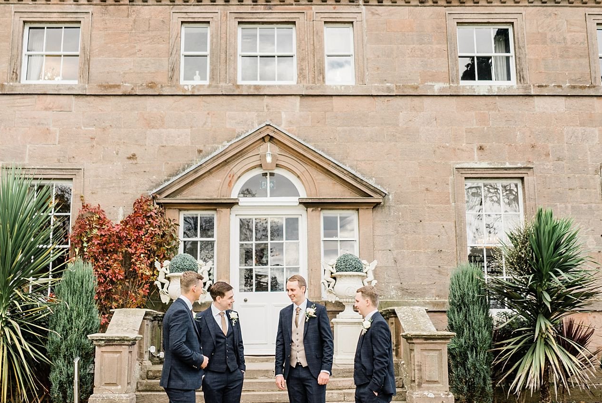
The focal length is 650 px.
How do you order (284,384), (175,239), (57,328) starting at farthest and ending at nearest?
(175,239)
(57,328)
(284,384)

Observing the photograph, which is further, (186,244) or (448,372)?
(186,244)

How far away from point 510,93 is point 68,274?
802cm

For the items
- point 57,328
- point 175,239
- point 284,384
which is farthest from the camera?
point 175,239

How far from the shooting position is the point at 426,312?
32.6 feet

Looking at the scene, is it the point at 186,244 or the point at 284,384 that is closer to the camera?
the point at 284,384

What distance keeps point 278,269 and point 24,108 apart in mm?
5255

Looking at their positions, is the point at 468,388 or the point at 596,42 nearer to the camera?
the point at 468,388

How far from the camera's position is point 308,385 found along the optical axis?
5.92 m

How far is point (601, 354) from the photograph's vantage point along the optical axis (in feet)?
35.9

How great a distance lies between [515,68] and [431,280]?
4.21 m

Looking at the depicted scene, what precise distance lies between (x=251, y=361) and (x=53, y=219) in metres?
4.20

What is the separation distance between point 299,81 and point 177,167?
268 cm

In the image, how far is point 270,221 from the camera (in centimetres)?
1102

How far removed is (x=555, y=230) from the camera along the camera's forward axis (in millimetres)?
9277

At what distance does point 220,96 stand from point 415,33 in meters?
3.73

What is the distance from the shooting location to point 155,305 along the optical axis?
33.9 ft

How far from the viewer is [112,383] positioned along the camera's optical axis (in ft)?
26.2

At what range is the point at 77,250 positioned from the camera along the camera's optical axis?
10.2 metres

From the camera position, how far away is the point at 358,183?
35.9 ft

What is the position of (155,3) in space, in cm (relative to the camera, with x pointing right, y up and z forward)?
(-263, 360, 1164)

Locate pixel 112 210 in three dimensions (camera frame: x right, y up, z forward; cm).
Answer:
(-318, -16, 1082)

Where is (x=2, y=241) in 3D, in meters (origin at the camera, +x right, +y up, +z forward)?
(-4.02, -0.54, 8.54)
